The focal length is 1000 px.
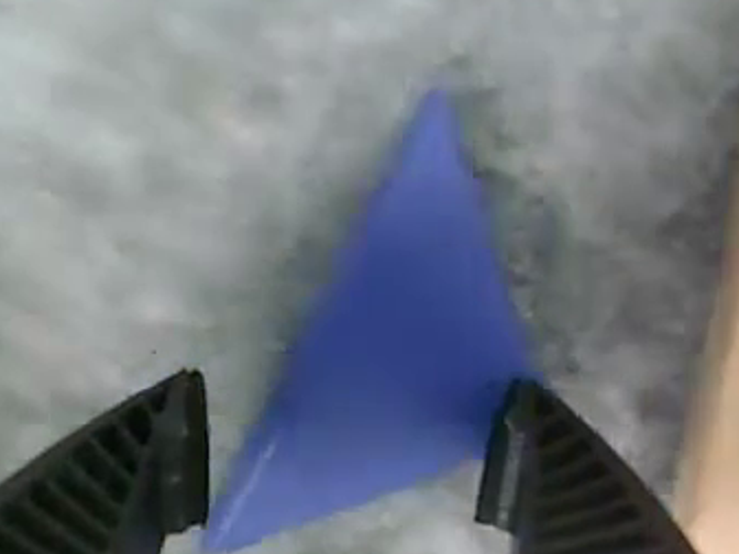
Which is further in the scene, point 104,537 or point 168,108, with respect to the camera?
point 168,108

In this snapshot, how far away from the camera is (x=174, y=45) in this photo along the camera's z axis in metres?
0.146

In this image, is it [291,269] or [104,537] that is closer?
[104,537]

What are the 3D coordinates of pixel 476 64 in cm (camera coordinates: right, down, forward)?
(1.5, -3.1, 14.5)

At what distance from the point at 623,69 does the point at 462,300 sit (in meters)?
0.040

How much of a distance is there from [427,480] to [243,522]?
0.092 ft

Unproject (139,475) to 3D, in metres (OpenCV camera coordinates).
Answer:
(-0.025, 0.021, 0.106)

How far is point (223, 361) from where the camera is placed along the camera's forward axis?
0.152 m

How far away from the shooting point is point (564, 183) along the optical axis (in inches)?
5.84

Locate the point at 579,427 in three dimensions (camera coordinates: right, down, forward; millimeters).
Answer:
(24, 17, 120)

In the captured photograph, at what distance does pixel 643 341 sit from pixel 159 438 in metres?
0.075

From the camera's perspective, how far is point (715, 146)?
5.78 inches

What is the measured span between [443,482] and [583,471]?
0.142 feet

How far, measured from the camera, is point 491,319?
0.145 metres

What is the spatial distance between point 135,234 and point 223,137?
0.066 feet

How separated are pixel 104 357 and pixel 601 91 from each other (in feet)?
0.275

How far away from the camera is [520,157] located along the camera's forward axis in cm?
14.8

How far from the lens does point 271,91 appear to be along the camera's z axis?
14.7 cm

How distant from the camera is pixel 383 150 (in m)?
0.148

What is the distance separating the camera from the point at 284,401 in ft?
0.470

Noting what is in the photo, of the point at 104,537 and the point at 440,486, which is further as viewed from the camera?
the point at 440,486
